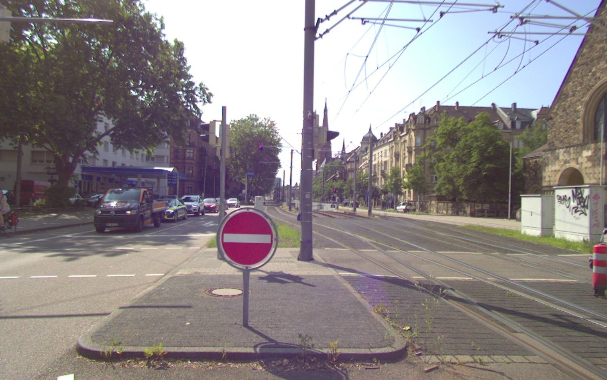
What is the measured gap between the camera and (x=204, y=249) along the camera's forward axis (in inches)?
446

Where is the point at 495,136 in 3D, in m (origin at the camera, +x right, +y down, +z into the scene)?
(21.90, -5.97, 47.37)

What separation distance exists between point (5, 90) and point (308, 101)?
2585cm

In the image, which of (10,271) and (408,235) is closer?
(10,271)

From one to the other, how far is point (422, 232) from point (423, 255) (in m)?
9.25

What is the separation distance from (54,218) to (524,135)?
68.4 meters

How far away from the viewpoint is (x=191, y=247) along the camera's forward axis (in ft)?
38.0

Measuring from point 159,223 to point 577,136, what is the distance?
40.8m

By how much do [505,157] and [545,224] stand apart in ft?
113

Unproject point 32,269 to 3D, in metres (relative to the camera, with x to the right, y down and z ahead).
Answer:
(-5.53, 1.58, 7.86)

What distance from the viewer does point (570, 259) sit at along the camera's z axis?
1156cm

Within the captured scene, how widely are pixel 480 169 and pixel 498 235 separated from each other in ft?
108

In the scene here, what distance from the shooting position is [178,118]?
1410 inches

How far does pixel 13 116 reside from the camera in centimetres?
2655

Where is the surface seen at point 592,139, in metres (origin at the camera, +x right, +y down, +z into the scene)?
(27.50, -4.67, 39.94)

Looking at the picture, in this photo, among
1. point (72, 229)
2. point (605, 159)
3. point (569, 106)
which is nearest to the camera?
point (72, 229)

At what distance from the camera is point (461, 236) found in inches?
723

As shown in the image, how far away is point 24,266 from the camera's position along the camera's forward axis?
327 inches

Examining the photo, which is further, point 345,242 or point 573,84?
point 573,84

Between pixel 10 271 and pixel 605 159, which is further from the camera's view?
pixel 605 159

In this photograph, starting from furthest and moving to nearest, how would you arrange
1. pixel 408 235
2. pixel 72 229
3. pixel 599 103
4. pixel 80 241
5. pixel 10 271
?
pixel 599 103, pixel 72 229, pixel 408 235, pixel 80 241, pixel 10 271

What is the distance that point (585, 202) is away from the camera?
15177 millimetres

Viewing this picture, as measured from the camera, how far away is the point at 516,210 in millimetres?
48464
